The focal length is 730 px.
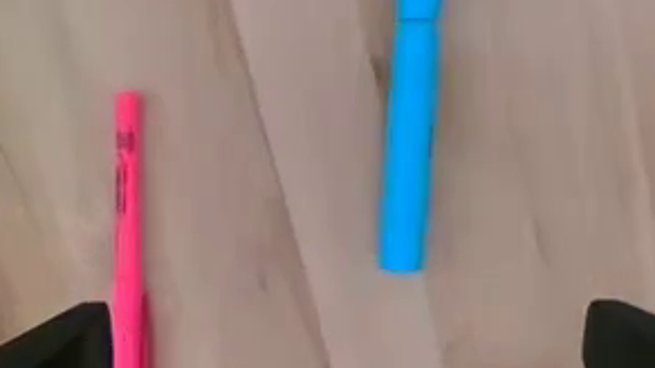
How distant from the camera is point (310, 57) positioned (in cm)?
28.1

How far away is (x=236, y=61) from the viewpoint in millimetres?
282

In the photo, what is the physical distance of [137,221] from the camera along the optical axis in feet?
0.95

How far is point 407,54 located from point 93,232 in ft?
0.47

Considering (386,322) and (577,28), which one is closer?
(577,28)

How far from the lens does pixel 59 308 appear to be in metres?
0.30

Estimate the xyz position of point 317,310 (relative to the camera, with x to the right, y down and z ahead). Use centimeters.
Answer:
(-0.5, 5.3, 29.9)

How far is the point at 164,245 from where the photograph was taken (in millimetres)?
295

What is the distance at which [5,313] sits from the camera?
301 mm

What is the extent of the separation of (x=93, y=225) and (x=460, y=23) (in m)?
0.17

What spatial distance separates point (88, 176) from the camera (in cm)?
29.0

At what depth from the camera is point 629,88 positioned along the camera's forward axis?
0.925 feet

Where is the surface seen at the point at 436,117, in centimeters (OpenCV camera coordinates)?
(4.1, -2.5, 28.4)

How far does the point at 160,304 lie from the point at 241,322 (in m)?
0.04

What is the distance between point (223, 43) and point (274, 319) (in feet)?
0.37

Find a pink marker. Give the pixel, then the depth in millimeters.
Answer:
(128, 247), 289 millimeters
